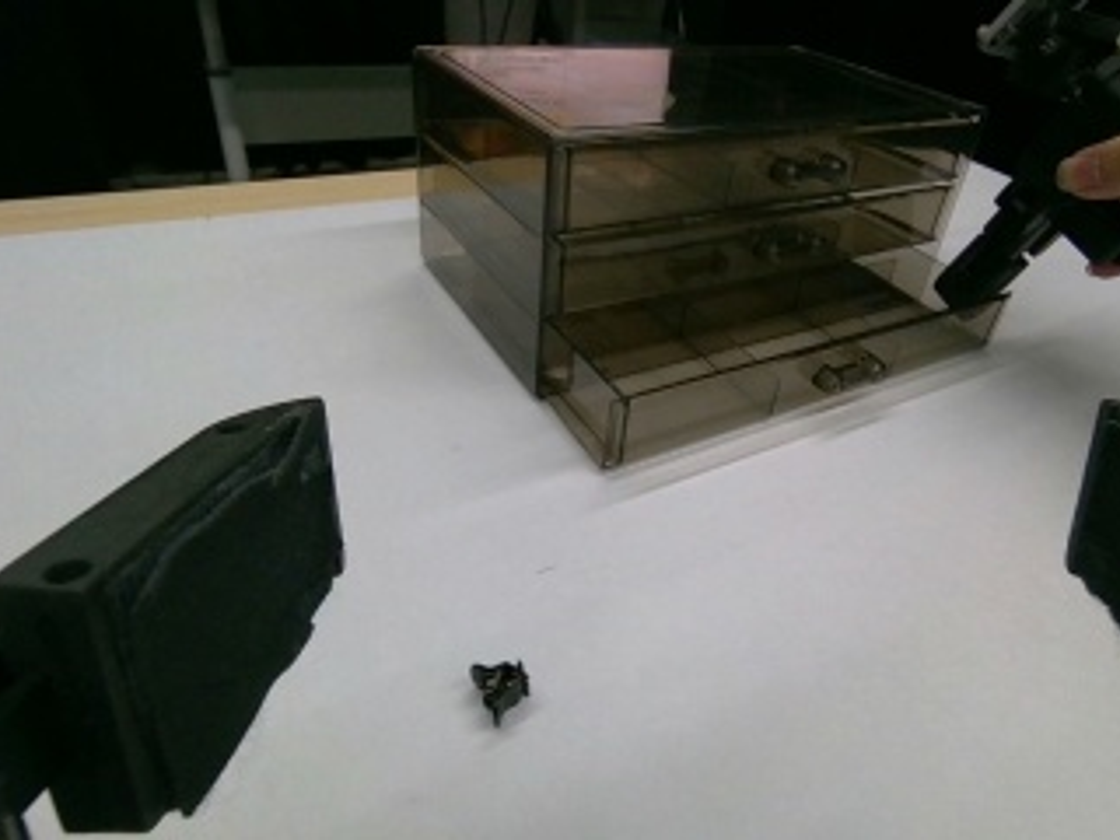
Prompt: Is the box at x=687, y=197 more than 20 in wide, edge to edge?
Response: No.

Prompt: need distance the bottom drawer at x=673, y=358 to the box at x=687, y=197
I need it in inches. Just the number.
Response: 3.0

